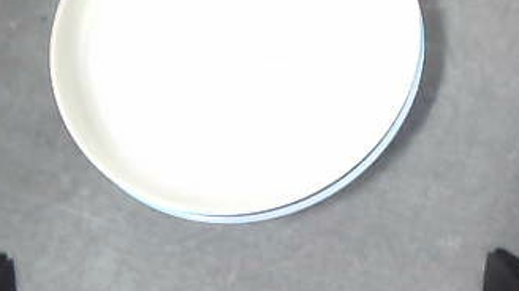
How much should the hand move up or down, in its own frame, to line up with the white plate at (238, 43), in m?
down by 0.046 meters

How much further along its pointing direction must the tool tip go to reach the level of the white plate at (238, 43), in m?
0.298 meters

